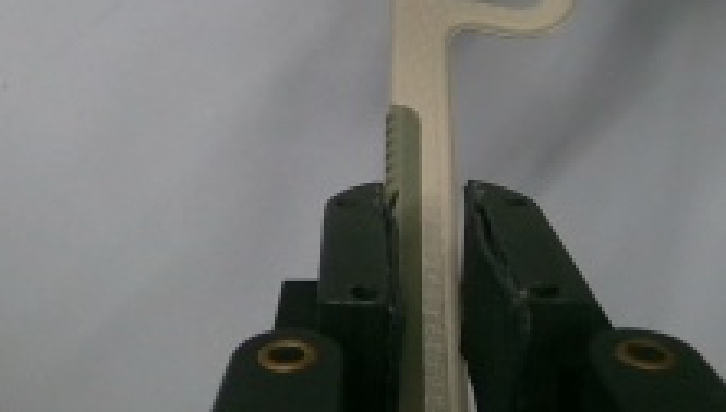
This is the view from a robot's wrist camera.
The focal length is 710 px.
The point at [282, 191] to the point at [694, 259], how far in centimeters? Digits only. 10.1
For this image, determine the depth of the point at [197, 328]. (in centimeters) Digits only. 17.4
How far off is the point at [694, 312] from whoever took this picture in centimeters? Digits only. 15.8
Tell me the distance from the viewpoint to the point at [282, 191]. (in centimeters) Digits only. 18.5
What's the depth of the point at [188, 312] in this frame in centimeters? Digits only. 17.6
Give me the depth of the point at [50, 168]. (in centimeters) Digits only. 19.9
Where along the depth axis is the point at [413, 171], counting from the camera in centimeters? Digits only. 9.8
